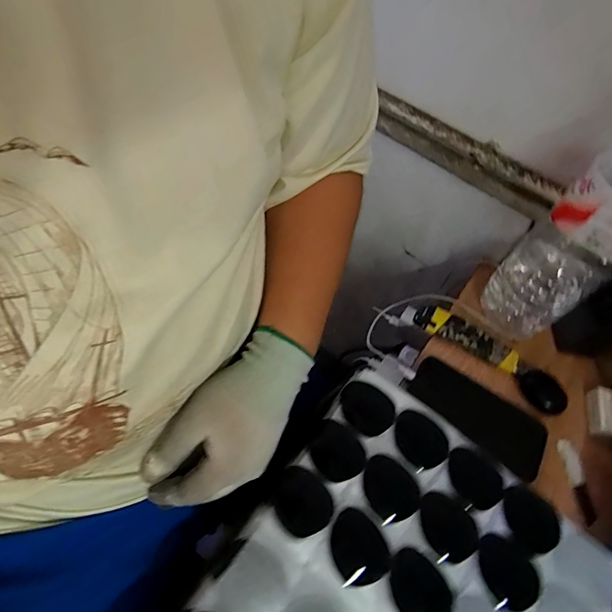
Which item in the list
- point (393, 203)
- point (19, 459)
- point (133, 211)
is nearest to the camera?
point (133, 211)

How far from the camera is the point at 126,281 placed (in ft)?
0.752

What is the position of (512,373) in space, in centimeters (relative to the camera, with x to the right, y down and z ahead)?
(27.4, 8.9, 53.1)

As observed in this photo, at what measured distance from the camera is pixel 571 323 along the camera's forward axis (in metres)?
0.545

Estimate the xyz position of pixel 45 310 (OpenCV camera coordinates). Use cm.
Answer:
(-14.1, 0.2, 21.9)

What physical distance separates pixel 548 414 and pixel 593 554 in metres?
0.178

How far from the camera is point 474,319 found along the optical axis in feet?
1.827

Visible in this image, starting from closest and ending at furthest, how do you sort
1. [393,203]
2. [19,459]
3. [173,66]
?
[173,66]
[19,459]
[393,203]

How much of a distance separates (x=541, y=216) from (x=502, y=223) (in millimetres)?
67

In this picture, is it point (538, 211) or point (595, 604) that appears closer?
point (595, 604)

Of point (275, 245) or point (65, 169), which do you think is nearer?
point (65, 169)

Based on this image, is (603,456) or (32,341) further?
(603,456)

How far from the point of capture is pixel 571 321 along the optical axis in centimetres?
54.3

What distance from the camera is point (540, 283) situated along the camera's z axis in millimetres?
491

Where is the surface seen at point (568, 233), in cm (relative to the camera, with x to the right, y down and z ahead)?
(28.3, -7.9, 43.0)

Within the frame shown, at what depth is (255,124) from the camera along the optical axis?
209mm

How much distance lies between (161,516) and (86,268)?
0.279m

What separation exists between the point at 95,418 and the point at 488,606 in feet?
1.069

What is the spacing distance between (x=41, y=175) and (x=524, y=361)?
560 millimetres

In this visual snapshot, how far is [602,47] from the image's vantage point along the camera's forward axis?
1.539 feet

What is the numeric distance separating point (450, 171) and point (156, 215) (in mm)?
475

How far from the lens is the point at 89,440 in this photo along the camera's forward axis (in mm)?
249

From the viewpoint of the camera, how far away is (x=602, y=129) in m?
0.494
